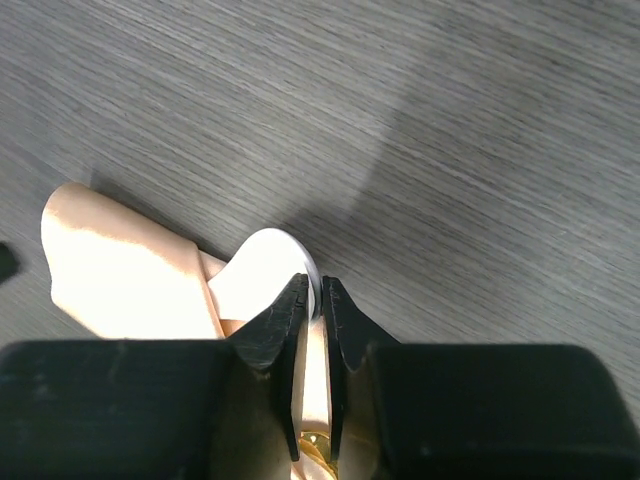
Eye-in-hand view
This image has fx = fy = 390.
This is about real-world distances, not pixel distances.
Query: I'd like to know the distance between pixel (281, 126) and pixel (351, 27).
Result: 4.5 centimetres.
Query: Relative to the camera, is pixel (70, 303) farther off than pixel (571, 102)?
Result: Yes.
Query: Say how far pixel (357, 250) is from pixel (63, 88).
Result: 17.0 centimetres.
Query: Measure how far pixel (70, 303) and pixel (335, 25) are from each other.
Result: 19.6 centimetres.
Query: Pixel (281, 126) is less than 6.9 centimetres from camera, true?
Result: No.
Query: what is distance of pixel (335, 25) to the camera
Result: 13.6 centimetres.
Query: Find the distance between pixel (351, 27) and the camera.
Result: 13.5 centimetres.
